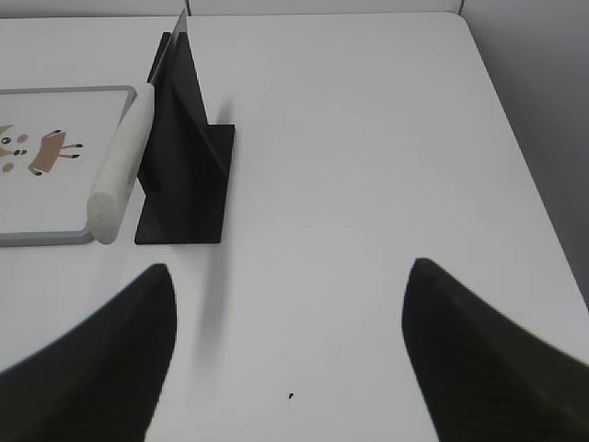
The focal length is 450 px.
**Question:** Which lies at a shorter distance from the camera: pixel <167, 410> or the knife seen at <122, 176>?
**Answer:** the knife seen at <122, 176>

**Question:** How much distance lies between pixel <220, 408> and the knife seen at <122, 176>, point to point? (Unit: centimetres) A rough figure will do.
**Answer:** 18 cm

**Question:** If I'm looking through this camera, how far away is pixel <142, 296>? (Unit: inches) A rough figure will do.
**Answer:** 4 in

